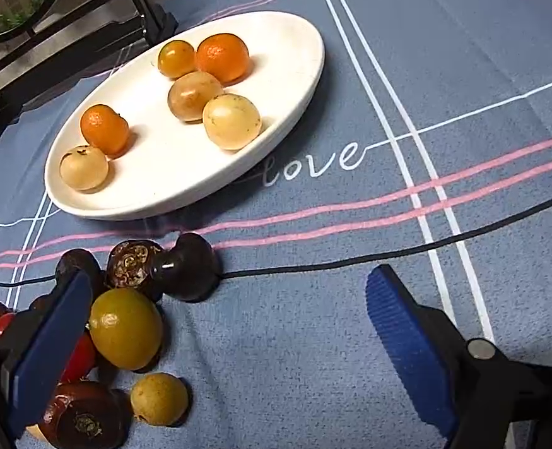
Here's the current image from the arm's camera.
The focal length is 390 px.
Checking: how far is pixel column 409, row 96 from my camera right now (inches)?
Approximately 8.9 in.

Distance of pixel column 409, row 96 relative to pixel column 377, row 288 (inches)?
Just about 6.2 in.

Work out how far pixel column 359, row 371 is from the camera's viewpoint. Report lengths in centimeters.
The depth is 14.9 cm.

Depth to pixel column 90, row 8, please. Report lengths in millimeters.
Looks like 402 mm.

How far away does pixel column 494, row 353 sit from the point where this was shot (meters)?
The depth is 0.076 m.

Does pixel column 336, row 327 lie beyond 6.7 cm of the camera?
yes

